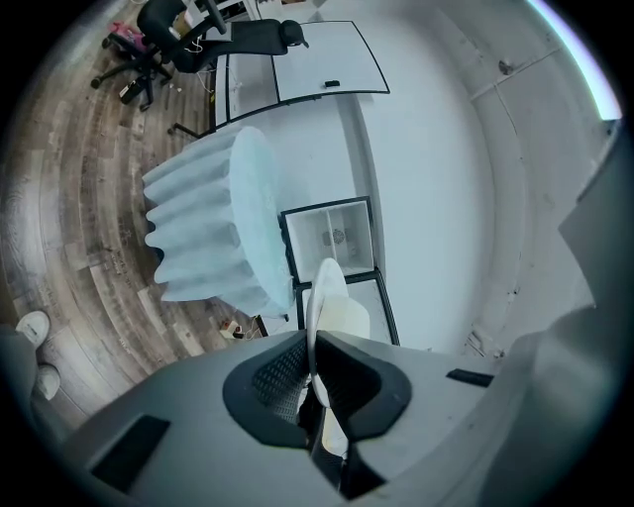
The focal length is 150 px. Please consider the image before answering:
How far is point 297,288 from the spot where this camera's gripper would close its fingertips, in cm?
66.6

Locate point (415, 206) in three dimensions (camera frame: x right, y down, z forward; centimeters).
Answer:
(85.0, -40.9, 112.5)

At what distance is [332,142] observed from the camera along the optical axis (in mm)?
1106

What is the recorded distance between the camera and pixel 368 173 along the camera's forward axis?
1.163 meters

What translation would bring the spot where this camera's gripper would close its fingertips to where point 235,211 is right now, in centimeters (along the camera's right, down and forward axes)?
(-22.1, -16.4, 24.4)

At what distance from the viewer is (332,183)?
3.903 ft

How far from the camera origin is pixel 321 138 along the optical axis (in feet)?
3.601

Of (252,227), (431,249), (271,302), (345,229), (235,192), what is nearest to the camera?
(235,192)

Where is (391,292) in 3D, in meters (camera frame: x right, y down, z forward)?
(0.728, 0.381, 1.347)

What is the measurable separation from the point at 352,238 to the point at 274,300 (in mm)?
619

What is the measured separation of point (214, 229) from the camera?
35.5 cm

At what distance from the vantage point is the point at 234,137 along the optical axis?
0.382 metres

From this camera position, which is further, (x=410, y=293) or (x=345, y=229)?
(x=410, y=293)

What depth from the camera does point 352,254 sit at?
3.139ft

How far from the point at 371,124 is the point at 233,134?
1122 mm

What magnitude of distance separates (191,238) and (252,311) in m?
0.331

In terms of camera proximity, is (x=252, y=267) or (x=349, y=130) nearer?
(x=252, y=267)

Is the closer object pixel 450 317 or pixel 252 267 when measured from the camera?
pixel 252 267

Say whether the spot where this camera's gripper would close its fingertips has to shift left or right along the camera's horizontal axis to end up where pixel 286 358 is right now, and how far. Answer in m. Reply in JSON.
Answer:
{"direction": "left", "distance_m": 0.025}

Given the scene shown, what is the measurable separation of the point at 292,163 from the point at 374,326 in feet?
4.270

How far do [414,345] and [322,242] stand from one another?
1.874m

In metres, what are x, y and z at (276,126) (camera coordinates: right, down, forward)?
(-0.354, -1.128, 1.061)

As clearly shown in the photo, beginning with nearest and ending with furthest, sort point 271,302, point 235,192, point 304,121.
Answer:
point 235,192 → point 271,302 → point 304,121

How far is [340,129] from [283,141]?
50.1cm

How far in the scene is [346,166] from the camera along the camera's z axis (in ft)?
3.793

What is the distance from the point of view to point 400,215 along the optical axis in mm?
1147

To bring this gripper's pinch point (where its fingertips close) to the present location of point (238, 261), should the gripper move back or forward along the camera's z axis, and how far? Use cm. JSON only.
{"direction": "forward", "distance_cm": 27.8}
